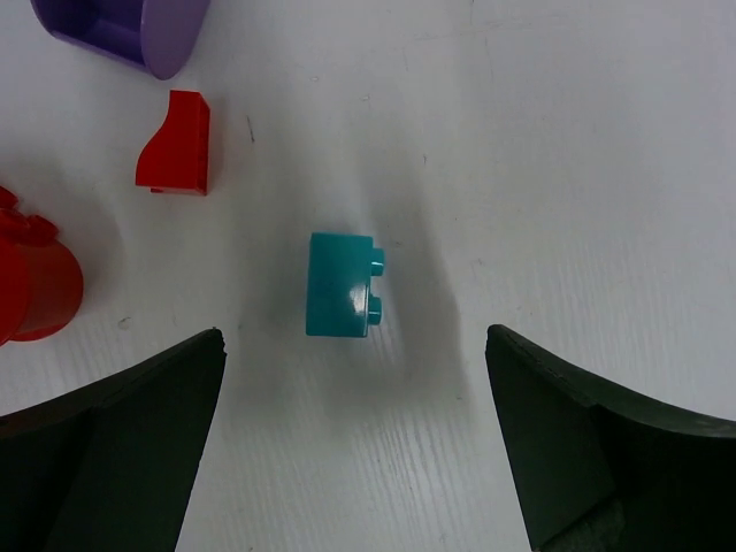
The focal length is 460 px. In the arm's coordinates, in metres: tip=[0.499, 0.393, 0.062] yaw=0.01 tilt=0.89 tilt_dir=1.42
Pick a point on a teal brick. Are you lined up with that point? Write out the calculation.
Teal brick: at (340, 288)
Going straight down, the gripper lands at: (354, 337)
Error right in the image ≈ -0.005 m
Error up in the image ≈ 0.017 m
Image right, in the arm's axes = (cos(yaw), sin(yaw)) = (cos(0.01), sin(0.01)) = (1.000, 0.010)
Image up, in the arm's axes = (-sin(yaw), cos(yaw)) = (-0.010, 1.000)
Move = error right × image right + error up × image up = -0.005 × (1.000, 0.010) + 0.017 × (-0.010, 1.000) = (-0.005, 0.017) m
Goal = tip + move = (0.499, 0.393) + (-0.005, 0.017) = (0.494, 0.410) m
Length of the move = √((-0.005)² + 0.017²) = 0.018 m
Lined up (within 0.02 m)? 0.018 < 0.02, so yes
